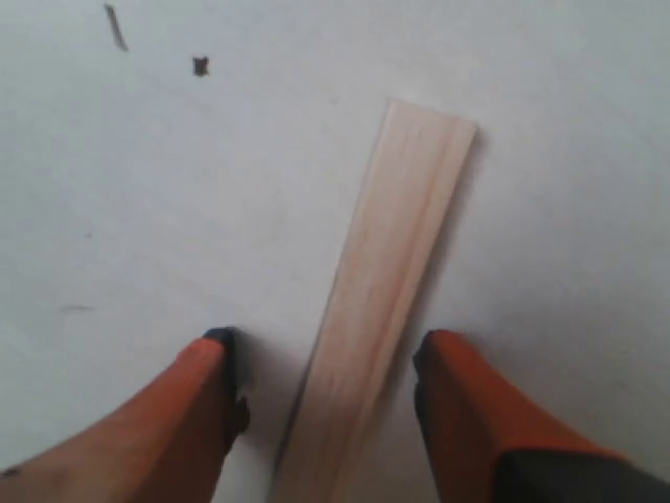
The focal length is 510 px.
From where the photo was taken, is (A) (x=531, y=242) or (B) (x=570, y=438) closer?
(B) (x=570, y=438)

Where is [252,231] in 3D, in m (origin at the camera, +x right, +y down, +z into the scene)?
(-0.018, 0.000, 0.115)

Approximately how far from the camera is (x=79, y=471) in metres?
0.063

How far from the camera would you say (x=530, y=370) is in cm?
12.4

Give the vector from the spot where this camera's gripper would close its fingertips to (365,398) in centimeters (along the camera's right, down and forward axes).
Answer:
(0.8, 0.8, 0.1)

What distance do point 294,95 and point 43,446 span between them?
107mm

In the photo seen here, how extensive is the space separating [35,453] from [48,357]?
1.11 inches

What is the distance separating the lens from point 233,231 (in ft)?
0.375

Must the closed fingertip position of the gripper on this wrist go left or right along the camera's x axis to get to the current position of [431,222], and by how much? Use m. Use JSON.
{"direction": "right", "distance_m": 0.021}

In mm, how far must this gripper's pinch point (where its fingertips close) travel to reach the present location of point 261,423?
25

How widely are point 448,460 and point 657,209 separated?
0.229ft

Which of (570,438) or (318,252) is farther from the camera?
(318,252)

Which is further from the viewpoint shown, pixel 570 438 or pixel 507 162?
pixel 507 162

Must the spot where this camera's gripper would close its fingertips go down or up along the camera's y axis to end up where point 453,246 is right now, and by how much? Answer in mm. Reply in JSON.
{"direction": "up", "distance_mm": 28}

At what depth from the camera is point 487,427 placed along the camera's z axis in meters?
0.080

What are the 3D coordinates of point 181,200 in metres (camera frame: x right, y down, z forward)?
(-0.033, -0.006, 0.112)

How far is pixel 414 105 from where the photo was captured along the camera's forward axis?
0.339 feet

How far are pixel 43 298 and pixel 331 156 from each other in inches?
2.89

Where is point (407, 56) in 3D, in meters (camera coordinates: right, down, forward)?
(0.015, -0.035, 0.104)

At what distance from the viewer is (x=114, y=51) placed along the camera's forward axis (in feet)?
0.341

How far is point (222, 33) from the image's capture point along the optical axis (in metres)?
0.103

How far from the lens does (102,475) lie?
62mm

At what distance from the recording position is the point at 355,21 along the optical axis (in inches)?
4.03
